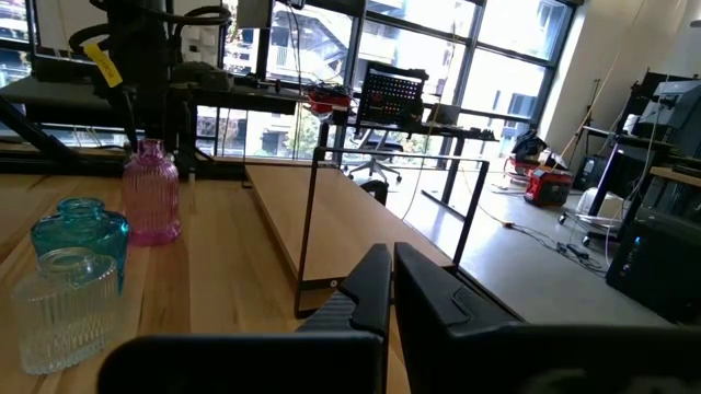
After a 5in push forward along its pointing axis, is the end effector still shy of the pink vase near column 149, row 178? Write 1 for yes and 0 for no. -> 1
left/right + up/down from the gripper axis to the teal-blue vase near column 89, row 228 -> 25cm left; 8cm down
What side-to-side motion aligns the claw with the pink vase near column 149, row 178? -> 26cm left
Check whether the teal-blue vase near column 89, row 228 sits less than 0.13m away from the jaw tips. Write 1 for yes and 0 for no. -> 0
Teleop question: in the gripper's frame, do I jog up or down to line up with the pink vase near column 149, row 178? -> down
